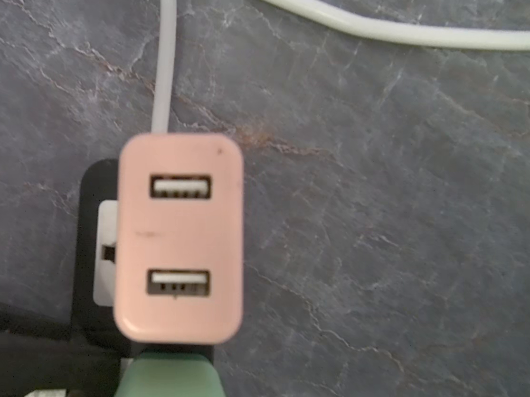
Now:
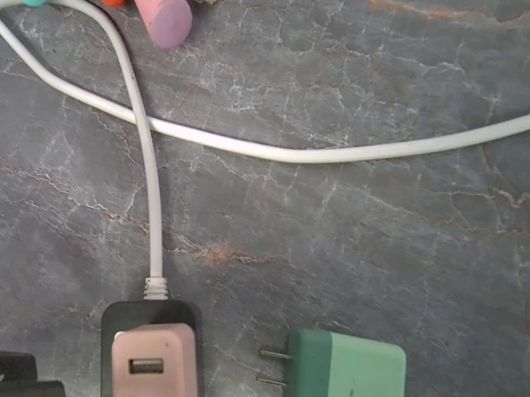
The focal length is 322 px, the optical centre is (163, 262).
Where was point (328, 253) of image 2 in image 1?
[384, 154]
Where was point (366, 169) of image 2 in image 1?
[438, 59]
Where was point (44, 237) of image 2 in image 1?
[8, 83]
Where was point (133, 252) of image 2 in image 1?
[135, 121]
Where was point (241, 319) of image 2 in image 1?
[270, 223]
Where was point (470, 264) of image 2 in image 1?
out of view
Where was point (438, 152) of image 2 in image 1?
[519, 52]
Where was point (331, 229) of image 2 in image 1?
[390, 125]
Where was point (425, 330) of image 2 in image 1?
[482, 256]
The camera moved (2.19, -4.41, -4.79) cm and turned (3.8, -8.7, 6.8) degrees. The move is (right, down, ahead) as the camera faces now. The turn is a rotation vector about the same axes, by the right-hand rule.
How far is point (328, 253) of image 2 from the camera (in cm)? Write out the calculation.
In image 1: (384, 154)
Lens distortion: small, but non-square pixels can throw off triangulation
Depth ≈ 17.7 cm
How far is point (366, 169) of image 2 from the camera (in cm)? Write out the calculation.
In image 1: (438, 59)
Lens distortion: small, but non-square pixels can throw off triangulation
Depth ≈ 18.0 cm
